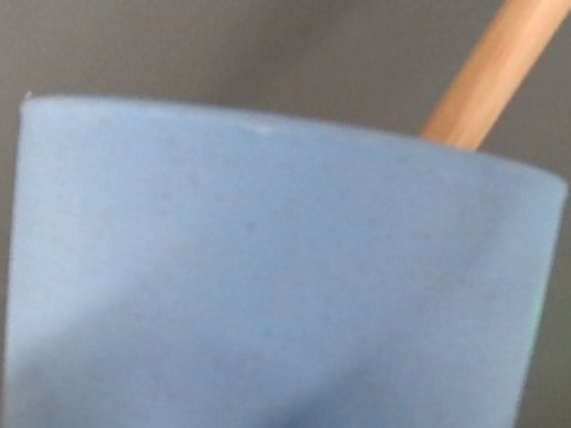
Query: Calculate the distance from point column 384, row 150 to point column 318, row 76. Answer in mm. Just the number.
Result: 432
Query: Calculate the distance from point column 405, row 47 to point column 43, row 2. Answer in mm. Just the number.
Result: 228
Query: Calculate the distance from point column 362, row 22 to point column 304, row 196. Answer in mm. Just the number.
Result: 419
Query: Is it point column 126, row 359 or point column 362, row 22 that's closer to the camera?
Result: point column 126, row 359
Query: In this picture, how far from the camera is point column 43, row 2? Answer in mm. Just the number.
Result: 473
Query: Is point column 405, row 47 farther from the camera than point column 384, row 150? Answer yes or no.
Result: yes
Query: Estimate how far from the lens point column 318, row 76 is. Answer in mm. Just the number.
Result: 500
Query: Check whether the distance from the camera to point column 304, row 196 exceeds 42 millimetres. Answer yes or no.
Result: yes
